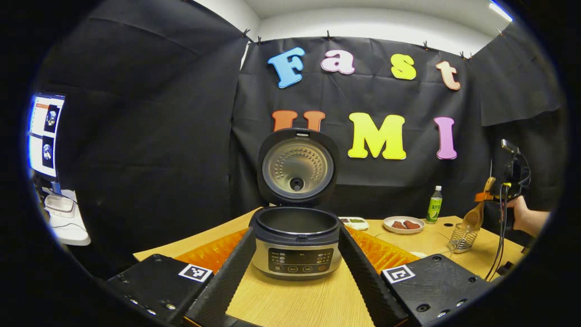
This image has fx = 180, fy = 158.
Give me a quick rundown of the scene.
A wide fisheye view shows a light wooden table with a rice cooker in the middle and gripper jaws with square markers in the foreground. Black cloth hangs behind it with big colorful letters on it, and a screen is visible at the left edge. On the right are a bottle, a plate with reddish items, and a hand holding a device.
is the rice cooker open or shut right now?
The rice cooker is open, with its lid tipped up.
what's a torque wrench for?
It tightens a fastener to a specific torque so it's not too loose or too tight.
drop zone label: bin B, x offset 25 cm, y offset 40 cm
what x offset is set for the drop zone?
The x offset is 25 cm.
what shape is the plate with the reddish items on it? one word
Round
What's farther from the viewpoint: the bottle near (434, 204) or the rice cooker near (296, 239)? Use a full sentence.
In terms of distance to the camera, between the bottle near (434, 204) and the rice cooker near (296, 239) the larger belongs to the bottle.
